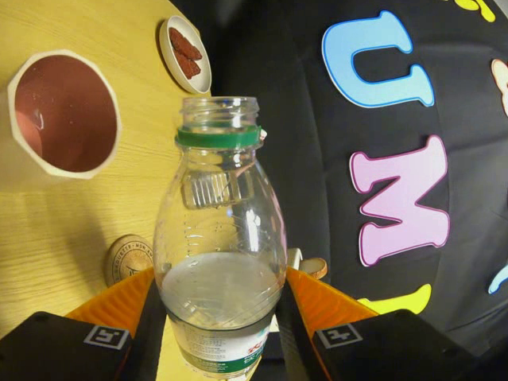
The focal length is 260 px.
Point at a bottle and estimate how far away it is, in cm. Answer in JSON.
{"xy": [221, 238], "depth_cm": 9.2}
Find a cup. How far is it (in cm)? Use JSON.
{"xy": [41, 136], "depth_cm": 19.0}
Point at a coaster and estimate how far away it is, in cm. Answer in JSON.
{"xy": [129, 255], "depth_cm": 29.1}
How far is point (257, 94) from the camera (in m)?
0.68
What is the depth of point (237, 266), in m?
0.09
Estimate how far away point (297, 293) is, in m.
0.10
